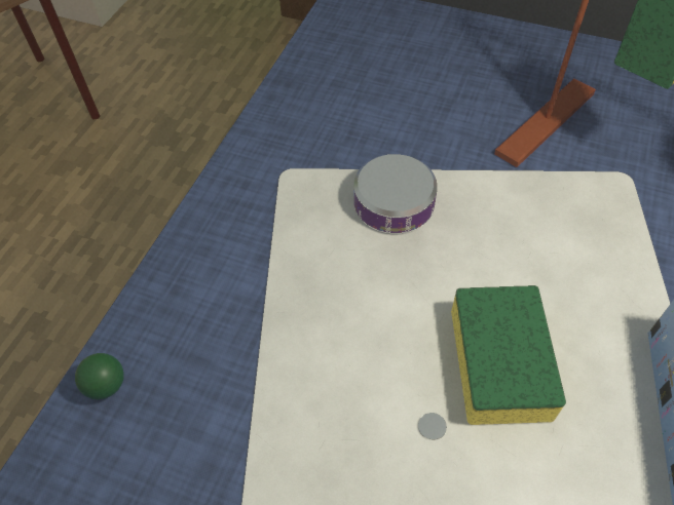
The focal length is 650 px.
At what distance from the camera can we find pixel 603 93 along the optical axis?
786 mm

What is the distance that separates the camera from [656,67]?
0.583m

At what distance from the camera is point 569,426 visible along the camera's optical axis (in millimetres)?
544

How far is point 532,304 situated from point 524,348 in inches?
1.79

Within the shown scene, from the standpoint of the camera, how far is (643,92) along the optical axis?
0.786 m

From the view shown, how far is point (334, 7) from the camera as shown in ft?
2.953

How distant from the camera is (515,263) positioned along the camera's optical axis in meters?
0.642

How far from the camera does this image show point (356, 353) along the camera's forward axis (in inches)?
23.17

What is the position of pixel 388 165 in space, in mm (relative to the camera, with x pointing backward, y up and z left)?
(-675, 90, -54)

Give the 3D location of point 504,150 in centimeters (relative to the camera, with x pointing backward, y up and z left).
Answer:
(-71.9, 11.3, -18.5)

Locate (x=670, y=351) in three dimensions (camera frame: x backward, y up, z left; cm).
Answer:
(-54.0, -8.3, -27.8)

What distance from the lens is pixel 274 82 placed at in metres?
0.812

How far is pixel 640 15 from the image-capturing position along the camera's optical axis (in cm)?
56.5

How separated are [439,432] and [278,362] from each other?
6.04 inches

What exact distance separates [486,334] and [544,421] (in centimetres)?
8.6
